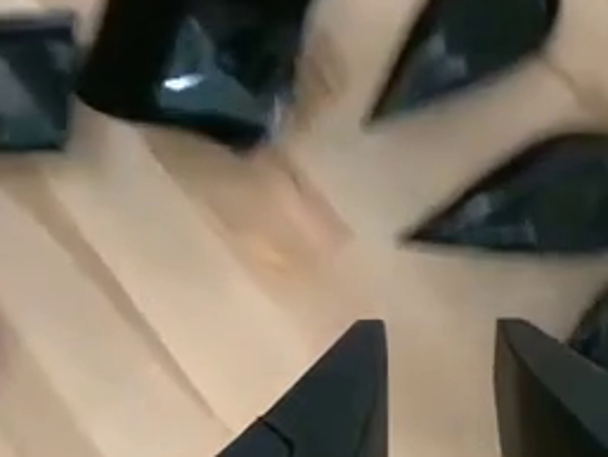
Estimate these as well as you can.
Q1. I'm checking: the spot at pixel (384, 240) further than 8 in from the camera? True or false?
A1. True.

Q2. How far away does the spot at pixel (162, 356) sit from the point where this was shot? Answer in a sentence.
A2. It's roughly 12.3 in from the lens.

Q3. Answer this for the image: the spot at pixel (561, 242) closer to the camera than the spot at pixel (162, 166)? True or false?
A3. True.

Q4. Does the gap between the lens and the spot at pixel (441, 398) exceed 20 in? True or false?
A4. False.

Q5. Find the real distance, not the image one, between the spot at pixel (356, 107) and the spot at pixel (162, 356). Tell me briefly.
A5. Just about 5.0 in.

